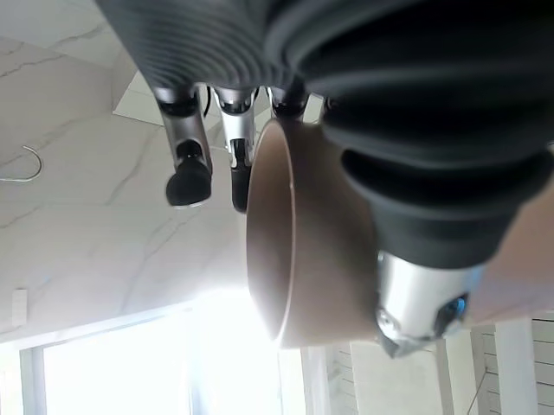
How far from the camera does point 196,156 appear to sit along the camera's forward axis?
0.422 ft

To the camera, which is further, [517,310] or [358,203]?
[517,310]

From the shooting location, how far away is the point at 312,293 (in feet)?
0.306

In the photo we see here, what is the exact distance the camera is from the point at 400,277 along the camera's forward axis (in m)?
0.078

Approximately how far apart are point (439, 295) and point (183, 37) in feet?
0.318

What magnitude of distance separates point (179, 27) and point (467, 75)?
6.3 cm

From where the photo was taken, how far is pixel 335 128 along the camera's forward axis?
0.065 meters

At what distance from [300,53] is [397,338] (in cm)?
9.0

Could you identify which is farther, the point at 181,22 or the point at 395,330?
the point at 395,330

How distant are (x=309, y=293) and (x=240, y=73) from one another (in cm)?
7.5

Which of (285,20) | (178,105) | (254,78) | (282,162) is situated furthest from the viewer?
(282,162)

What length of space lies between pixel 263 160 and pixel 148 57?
0.243ft

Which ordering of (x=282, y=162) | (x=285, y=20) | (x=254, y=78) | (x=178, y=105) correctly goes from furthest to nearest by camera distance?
(x=282, y=162), (x=178, y=105), (x=254, y=78), (x=285, y=20)

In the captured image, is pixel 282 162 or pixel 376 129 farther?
pixel 282 162

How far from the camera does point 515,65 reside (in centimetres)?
4.2

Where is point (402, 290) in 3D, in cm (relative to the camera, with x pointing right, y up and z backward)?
(3.6, -2.0, -8.0)

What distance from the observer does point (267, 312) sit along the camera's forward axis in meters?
0.139

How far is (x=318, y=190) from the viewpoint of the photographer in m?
0.090

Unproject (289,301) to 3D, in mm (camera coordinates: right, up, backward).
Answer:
(3, -28, -95)

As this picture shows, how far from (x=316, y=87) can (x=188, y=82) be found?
2.10 inches

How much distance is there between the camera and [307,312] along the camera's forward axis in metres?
0.095

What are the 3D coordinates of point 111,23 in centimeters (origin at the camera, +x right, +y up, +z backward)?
(-4.4, 5.2, -6.9)

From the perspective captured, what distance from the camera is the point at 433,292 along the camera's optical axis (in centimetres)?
7.5
